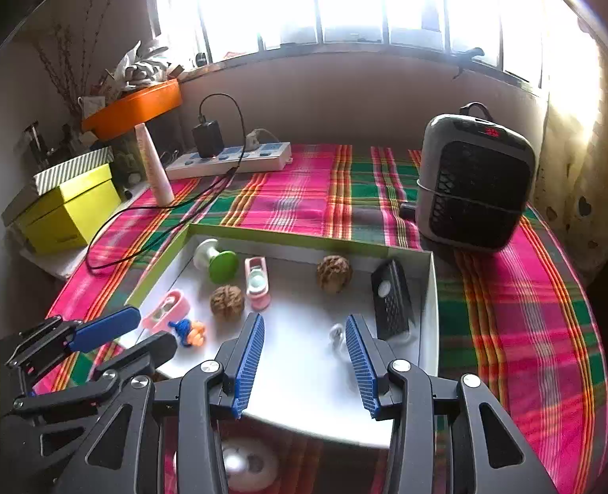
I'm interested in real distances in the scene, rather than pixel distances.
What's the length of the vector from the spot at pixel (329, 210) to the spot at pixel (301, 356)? Straight line: 17.2 centimetres.
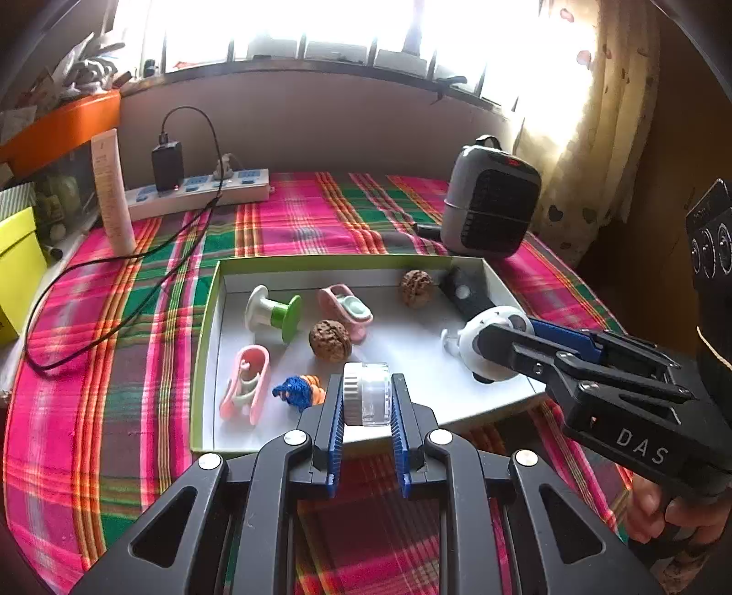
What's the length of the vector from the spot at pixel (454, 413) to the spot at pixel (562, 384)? Straight line: 10.5 centimetres.
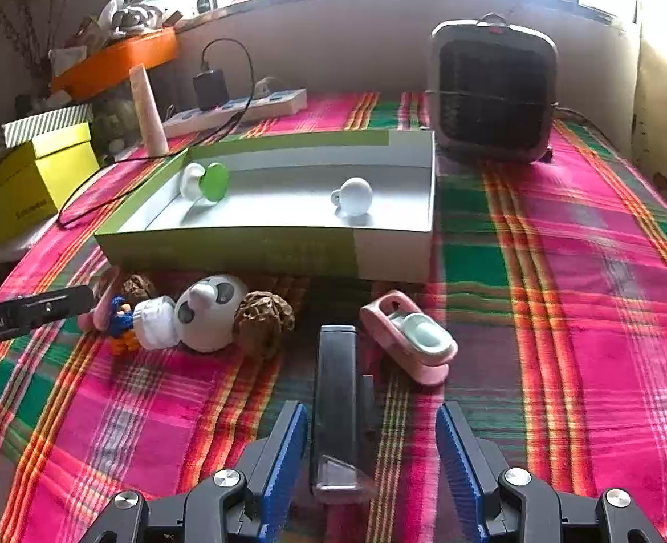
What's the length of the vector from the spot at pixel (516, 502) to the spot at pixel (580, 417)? Straight line: 8.6 centimetres.
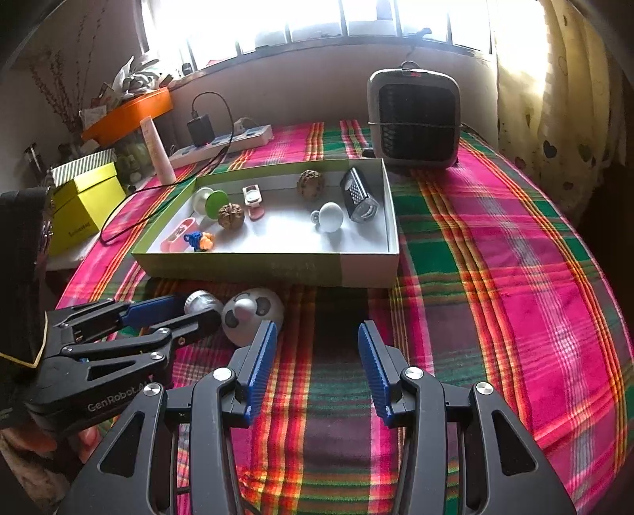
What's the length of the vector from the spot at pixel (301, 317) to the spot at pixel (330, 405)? Straight line: 6.4 centimetres.
